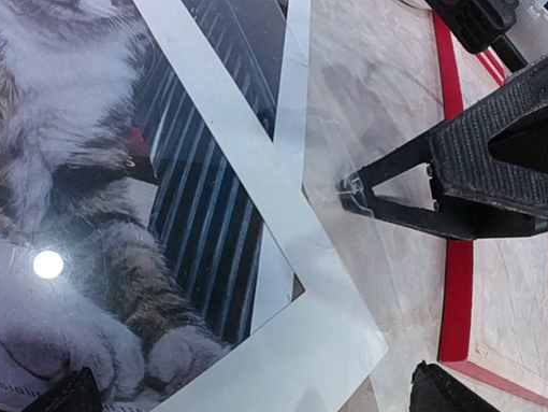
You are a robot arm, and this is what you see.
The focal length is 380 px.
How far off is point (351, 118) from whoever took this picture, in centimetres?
The camera is 21.5cm from point (351, 118).
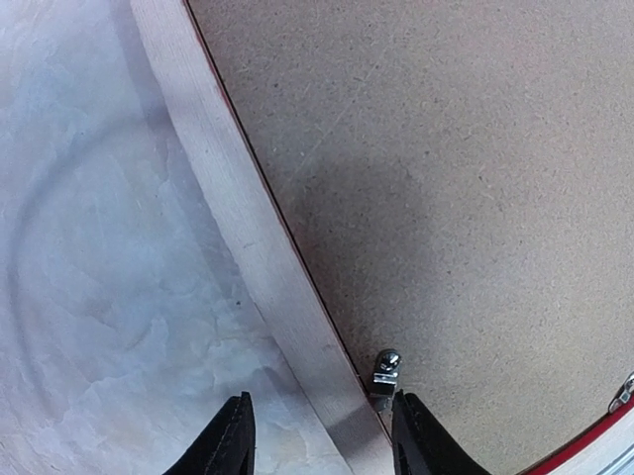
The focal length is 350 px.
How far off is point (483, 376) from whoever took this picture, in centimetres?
The camera is 10.7cm from point (483, 376).
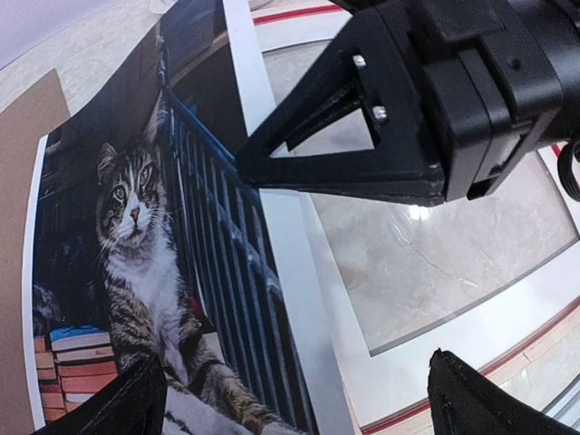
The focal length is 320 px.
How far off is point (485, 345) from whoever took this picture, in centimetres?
The camera is 21.2cm from point (485, 345).
